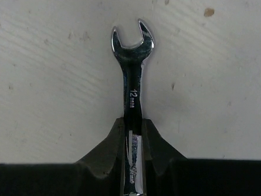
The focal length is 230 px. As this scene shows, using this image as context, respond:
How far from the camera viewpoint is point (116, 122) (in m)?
0.135

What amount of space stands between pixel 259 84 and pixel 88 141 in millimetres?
115

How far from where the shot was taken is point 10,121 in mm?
149

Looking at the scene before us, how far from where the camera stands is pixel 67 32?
0.127 metres

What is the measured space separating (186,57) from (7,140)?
0.127m

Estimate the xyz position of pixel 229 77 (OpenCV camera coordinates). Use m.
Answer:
(0.060, -0.013, 0.138)

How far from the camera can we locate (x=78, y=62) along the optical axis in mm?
134

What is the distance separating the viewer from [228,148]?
159 millimetres

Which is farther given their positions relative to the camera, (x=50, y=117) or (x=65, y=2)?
(x=50, y=117)

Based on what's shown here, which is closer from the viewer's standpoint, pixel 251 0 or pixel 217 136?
pixel 251 0

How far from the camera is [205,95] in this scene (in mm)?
143

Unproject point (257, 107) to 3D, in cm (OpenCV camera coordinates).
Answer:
(8.2, 0.6, 14.6)

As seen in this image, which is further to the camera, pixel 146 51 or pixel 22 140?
pixel 22 140

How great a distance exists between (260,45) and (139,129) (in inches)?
3.44

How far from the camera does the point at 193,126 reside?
0.151 meters

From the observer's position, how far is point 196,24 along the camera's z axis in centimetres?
12.5

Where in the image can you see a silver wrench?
[131, 71]

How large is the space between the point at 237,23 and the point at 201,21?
0.021 meters
